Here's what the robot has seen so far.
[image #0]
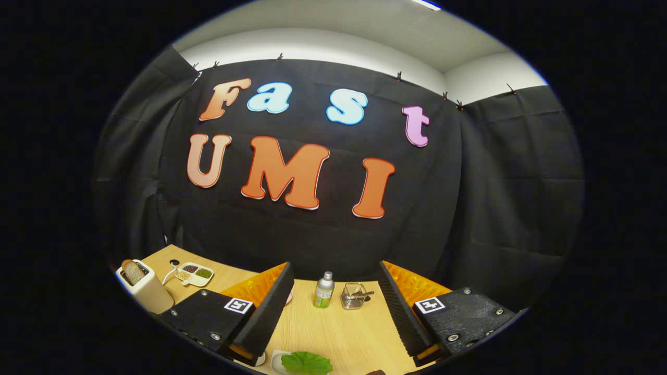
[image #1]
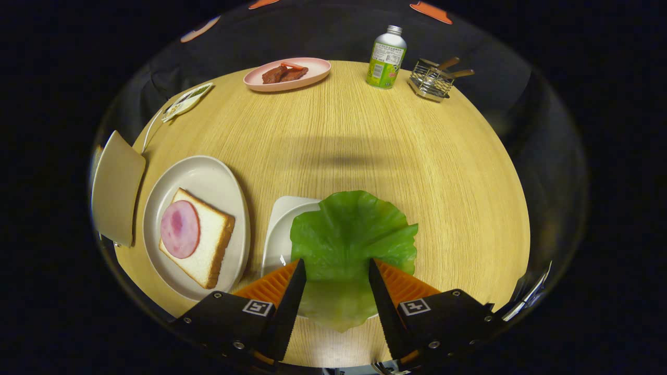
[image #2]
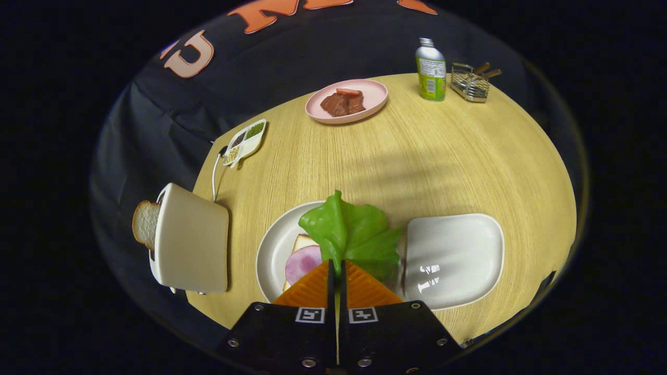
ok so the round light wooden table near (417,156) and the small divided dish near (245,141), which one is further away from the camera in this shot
The small divided dish.
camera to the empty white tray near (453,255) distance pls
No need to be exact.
16 cm.
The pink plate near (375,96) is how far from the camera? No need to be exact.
35 cm.
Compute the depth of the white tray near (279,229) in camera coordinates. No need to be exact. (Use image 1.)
17 cm.
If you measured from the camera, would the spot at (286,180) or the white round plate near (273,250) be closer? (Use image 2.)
The white round plate near (273,250).
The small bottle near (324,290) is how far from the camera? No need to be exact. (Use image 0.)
48 cm.
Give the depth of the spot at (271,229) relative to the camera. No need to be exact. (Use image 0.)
74 cm.
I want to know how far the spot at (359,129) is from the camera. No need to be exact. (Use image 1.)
24 cm.
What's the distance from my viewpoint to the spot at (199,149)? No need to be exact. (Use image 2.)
73 cm.
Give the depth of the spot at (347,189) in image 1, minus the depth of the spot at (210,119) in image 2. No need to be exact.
-49 cm.
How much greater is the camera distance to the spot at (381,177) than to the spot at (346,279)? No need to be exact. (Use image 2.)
15 cm.
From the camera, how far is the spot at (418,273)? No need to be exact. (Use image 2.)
17 cm.
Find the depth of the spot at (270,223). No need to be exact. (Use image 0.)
74 cm.
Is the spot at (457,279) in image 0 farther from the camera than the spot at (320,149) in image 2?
Yes.
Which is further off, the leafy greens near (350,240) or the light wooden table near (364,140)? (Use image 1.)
The light wooden table.
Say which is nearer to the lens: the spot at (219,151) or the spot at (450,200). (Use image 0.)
The spot at (219,151).
